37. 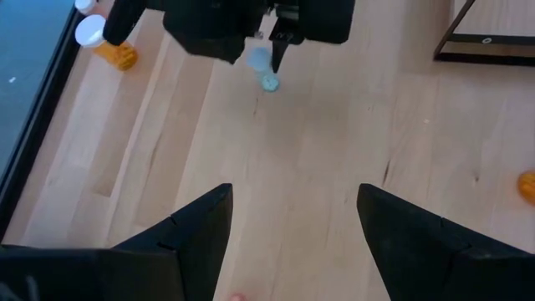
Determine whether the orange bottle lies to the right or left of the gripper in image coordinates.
Left.
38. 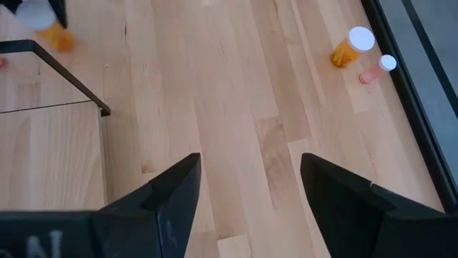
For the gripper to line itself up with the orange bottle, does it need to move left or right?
Left.
